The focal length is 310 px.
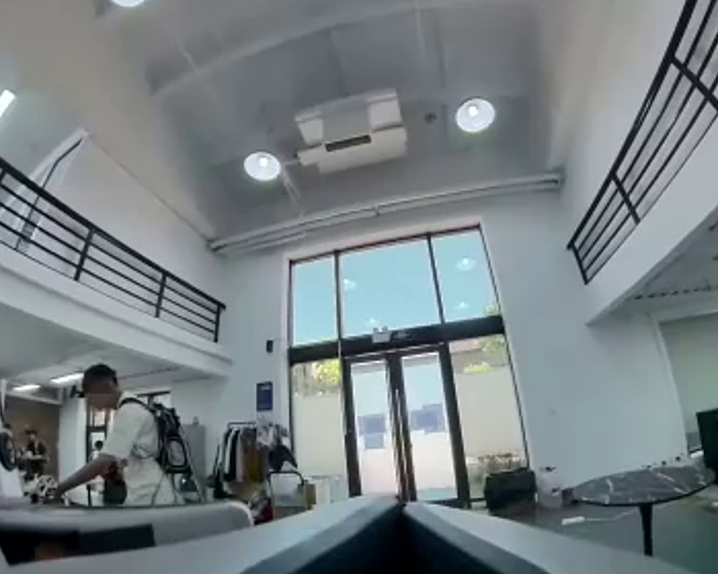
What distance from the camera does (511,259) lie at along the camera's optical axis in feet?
13.691

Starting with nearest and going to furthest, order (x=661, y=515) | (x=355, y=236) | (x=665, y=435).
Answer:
(x=661, y=515) → (x=665, y=435) → (x=355, y=236)

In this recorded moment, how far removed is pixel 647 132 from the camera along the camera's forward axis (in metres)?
2.043

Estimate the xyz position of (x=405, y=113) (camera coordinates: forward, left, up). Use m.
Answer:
(4.380, -0.606, 2.557)

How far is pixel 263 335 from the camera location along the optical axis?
15.797ft

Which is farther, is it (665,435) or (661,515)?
(665,435)

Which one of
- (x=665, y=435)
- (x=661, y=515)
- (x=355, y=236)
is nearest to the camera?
(x=661, y=515)

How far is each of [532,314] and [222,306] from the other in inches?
191.82

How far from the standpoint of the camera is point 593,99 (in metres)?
2.744

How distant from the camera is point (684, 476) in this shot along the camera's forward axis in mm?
798

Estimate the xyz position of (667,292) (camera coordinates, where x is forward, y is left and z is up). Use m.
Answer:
(3.112, -4.242, 0.154)

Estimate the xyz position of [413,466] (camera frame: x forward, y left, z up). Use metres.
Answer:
(3.557, -0.672, -2.339)

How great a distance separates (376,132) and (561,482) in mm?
4931

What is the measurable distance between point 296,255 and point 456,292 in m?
2.734

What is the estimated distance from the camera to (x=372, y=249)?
5202 mm

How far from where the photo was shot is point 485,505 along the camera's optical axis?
2.989m

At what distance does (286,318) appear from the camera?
16.100 feet

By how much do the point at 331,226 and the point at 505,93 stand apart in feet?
10.995

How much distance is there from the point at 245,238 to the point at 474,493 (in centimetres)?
522.7

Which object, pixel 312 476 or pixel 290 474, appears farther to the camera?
pixel 312 476

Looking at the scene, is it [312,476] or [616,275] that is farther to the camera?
[312,476]

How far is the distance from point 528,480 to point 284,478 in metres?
2.850

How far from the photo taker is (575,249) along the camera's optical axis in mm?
3786
